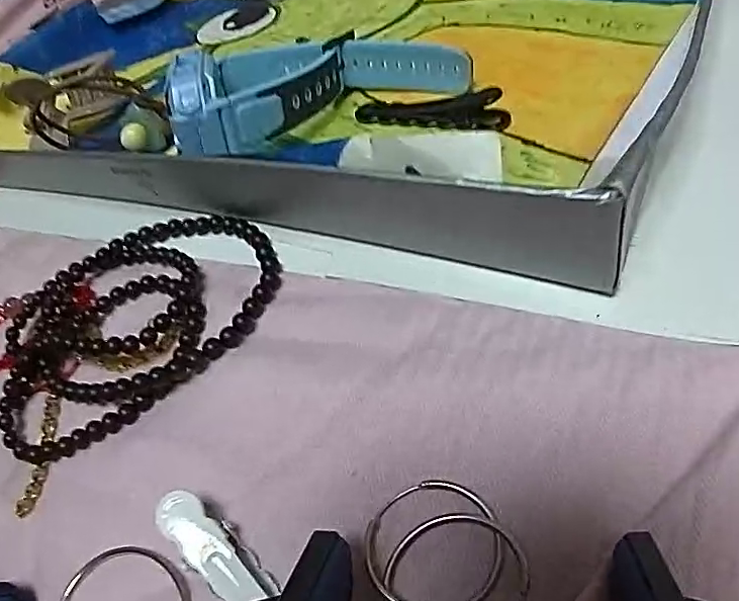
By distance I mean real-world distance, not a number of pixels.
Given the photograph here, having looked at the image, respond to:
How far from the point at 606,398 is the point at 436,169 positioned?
6.6 centimetres

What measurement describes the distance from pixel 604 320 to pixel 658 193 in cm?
5.3

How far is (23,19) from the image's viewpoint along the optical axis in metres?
0.499

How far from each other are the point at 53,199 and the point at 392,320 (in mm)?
192

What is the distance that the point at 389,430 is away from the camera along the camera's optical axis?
0.463 feet

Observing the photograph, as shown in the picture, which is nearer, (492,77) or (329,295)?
(329,295)

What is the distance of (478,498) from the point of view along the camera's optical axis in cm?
12.4

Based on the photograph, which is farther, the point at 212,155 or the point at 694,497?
the point at 212,155

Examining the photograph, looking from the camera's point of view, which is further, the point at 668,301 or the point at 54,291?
the point at 54,291

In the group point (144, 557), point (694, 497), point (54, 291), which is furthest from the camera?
point (54, 291)

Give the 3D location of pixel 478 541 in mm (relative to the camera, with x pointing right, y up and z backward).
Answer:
(21, -49, -118)

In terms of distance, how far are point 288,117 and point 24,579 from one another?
0.168 metres

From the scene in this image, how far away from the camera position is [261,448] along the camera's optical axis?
14.8 centimetres

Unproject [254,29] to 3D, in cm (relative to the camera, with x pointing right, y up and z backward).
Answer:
(-6.7, 14.7, -31.3)

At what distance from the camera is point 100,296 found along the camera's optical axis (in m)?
0.207

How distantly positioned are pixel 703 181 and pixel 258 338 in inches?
5.55

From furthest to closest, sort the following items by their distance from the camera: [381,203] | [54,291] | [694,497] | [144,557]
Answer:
[54,291]
[381,203]
[144,557]
[694,497]

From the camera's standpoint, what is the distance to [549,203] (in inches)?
5.26

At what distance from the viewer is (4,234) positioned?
258 mm

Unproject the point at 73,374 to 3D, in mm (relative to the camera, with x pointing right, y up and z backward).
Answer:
(-97, -21, -185)

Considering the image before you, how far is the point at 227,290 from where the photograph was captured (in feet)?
0.622

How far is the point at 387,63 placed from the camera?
0.740 ft

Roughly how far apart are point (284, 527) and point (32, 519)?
0.271 feet
